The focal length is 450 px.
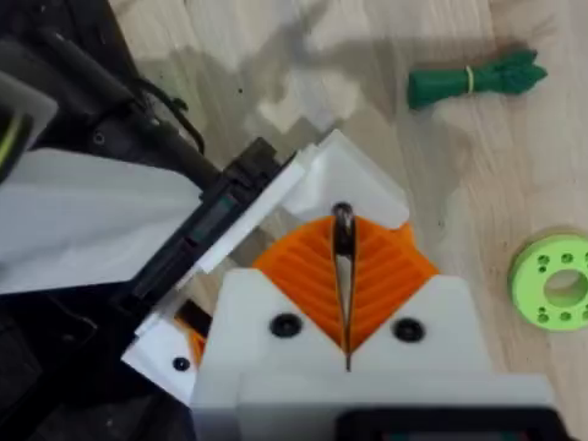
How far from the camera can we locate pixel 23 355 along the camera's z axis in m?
1.591

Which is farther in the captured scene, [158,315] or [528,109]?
[528,109]

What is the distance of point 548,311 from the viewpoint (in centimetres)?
37.8

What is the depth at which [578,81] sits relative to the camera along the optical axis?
33.3cm

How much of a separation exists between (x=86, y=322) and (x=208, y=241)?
59.68 inches

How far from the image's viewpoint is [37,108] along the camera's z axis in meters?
0.122

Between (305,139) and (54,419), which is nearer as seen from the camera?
(305,139)

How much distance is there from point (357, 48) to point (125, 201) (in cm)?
24.8

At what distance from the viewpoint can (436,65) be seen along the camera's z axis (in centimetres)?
34.7

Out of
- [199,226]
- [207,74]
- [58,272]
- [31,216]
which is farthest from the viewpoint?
[207,74]

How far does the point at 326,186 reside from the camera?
20.4 centimetres

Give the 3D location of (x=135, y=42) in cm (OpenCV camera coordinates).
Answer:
(-13.0, -14.7, 38.1)

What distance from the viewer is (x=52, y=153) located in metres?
0.159

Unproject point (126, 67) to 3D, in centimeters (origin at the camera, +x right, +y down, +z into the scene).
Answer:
(-13.6, -12.5, 37.9)

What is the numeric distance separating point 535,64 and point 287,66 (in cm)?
19.0

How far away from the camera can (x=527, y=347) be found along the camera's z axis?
0.413 meters

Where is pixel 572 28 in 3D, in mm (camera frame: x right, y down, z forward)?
(213, -147, 322)

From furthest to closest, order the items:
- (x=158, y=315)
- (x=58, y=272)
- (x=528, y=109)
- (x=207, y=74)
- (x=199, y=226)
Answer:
(x=207, y=74) → (x=528, y=109) → (x=158, y=315) → (x=199, y=226) → (x=58, y=272)

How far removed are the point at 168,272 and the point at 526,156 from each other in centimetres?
29.7

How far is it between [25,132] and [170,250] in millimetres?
105

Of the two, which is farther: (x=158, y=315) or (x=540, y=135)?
(x=540, y=135)

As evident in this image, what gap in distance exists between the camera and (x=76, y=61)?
0.215 m

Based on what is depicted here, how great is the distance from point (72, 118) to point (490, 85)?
10.99 inches
